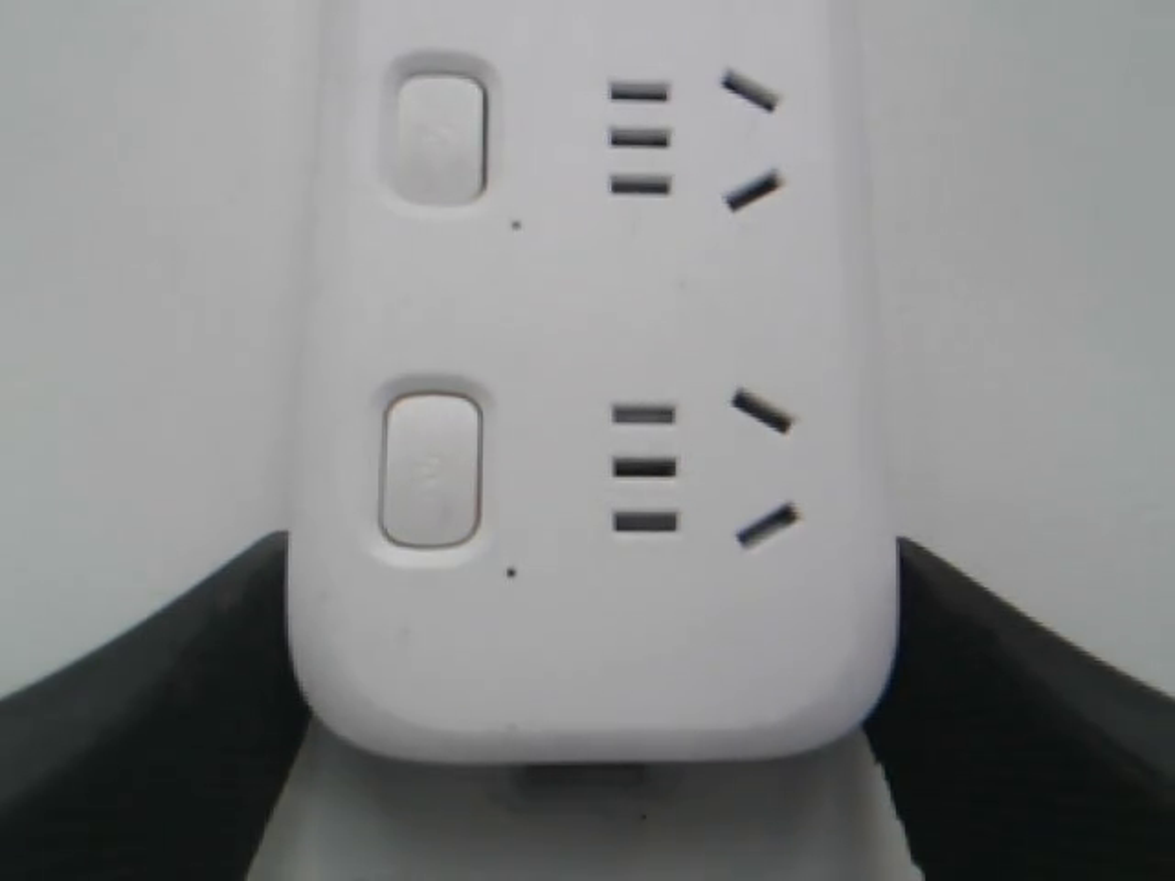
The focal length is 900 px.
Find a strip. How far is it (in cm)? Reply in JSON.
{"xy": [588, 366], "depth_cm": 9.6}
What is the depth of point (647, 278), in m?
0.099
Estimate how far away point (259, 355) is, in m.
0.129
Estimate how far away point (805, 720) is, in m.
0.090
